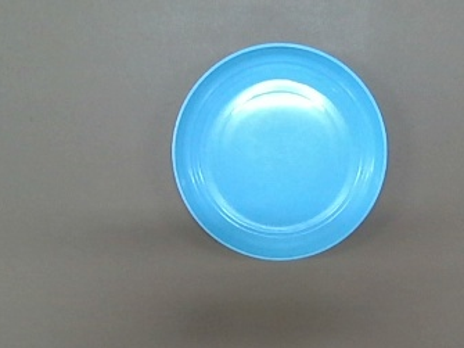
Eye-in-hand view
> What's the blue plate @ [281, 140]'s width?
I'd say 19.7 cm.
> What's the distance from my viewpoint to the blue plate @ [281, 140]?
Around 51.0 cm.
